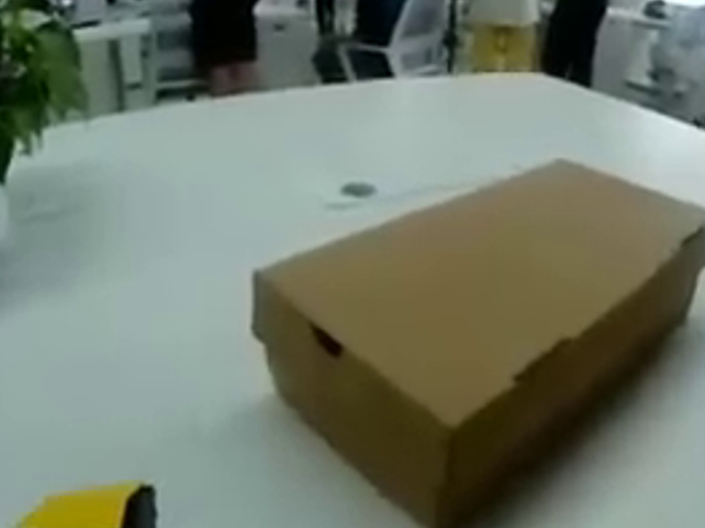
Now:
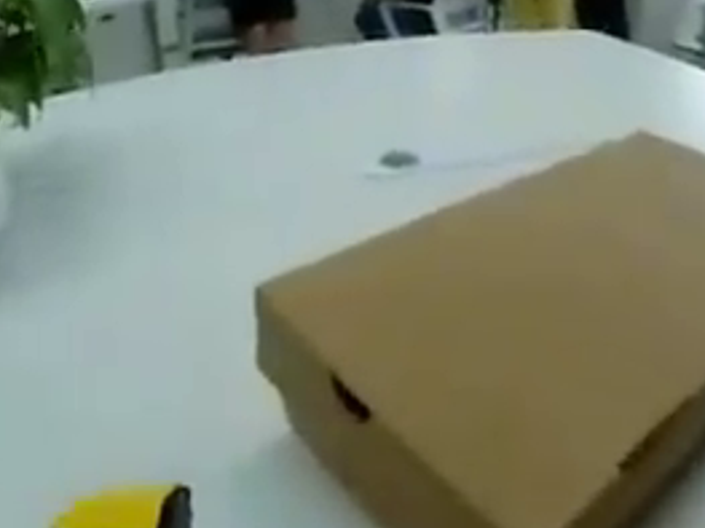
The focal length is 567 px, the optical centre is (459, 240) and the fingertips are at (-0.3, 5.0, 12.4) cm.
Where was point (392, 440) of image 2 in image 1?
[357, 365]
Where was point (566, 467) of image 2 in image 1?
[477, 377]
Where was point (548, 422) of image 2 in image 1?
[465, 351]
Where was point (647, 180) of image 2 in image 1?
[561, 196]
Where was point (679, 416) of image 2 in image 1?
[564, 350]
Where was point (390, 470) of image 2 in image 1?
[345, 390]
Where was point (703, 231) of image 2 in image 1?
[596, 232]
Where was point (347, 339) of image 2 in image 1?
[327, 301]
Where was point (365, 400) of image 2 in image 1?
[338, 339]
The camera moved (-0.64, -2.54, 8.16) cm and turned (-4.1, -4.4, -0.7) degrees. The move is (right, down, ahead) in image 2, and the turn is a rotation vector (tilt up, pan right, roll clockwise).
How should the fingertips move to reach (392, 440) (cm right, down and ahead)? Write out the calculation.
In image 1: (357, 365)
Lens distortion: small
Without the rotation = (357, 365) rotated by (4.1, 4.4, 0.7) degrees = (401, 321)
Disparity in y = 321 - 440 = -119 px
Pixels from centre = 321 - 240 = 81 px
Depth = (focal length × move down - pixels from centre × move ahead) / disparity = (567 × (-2.54) - 81 × 8.16) / (-119) = (-1440.18 - 660.96) / (-119) = -2101.14 / (-119) = 17.7 cm
Right of the camera ≈ -2.2 cm
Down from the camera ≈ 6.6 cm
Offset = (right, down, depth) - fingertips = (-2.2, 6.6, 17.7) - (-0.3, 5.0, 12.4) = (-1.9, 1.6, 5.3) cm
Between the fingers? no
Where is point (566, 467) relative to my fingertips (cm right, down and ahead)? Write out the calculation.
In image 1: (477, 377)
Lens distortion: too large to triangulate
Depth ≈ 15.3 cm
Right of the camera ≈ 3.1 cm
Down from the camera ≈ 6.6 cm
Offset = (right, down, depth) - fingertips = (3.1, 6.6, 15.3) - (-0.3, 5.0, 12.4) = (3.4, 1.6, 2.9) cm
Between the fingers? no
